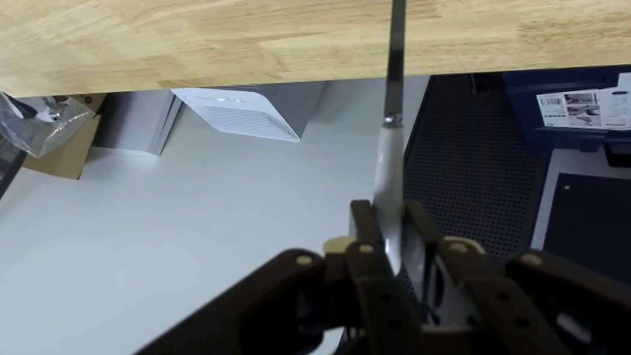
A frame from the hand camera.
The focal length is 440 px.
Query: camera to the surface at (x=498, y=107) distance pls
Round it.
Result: 97 centimeters
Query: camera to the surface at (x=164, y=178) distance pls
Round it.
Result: 159 centimeters
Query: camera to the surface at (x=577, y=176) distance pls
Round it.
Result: 76 centimeters
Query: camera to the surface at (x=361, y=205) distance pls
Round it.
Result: 16 centimeters
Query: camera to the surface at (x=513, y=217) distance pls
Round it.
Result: 85 centimeters
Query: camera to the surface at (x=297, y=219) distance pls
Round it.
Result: 118 centimeters
